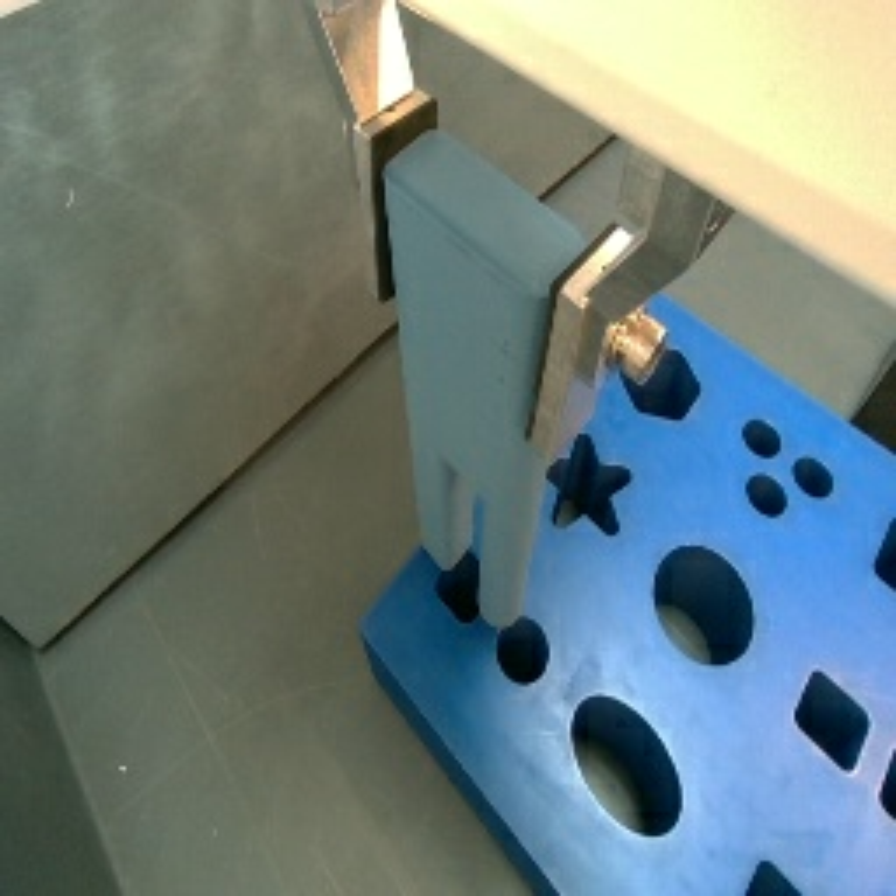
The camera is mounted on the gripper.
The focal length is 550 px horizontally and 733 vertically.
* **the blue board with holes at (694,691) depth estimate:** 22.6 cm
